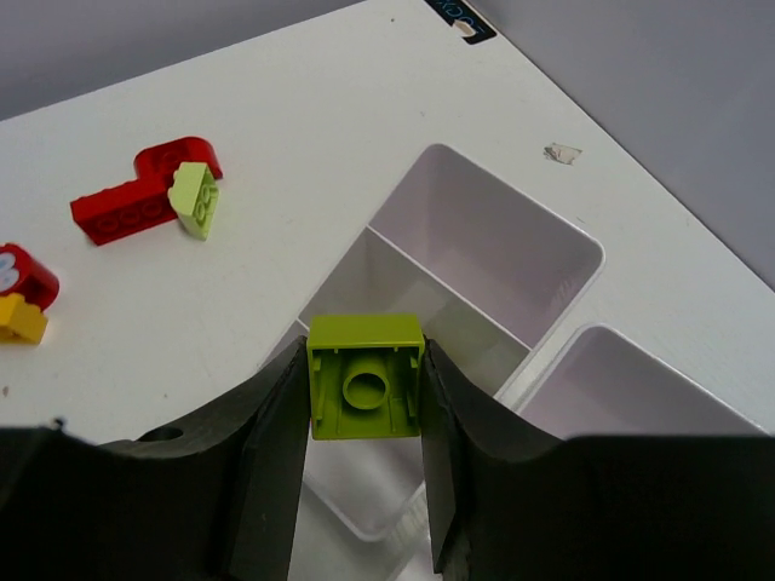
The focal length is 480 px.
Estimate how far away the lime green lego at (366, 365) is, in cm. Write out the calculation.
Physical size ≈ 3.6 cm
Opposite edges: (365, 314), (368, 438)
Size in the image = √((368 - 365)² + (438 - 314)²) = 124 px
Distance = focal length · physical size / size in the image = 480 · 3.6 / 124 = 13.9 cm
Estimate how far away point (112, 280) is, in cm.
33.5
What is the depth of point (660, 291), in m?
0.337
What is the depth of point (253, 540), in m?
0.078
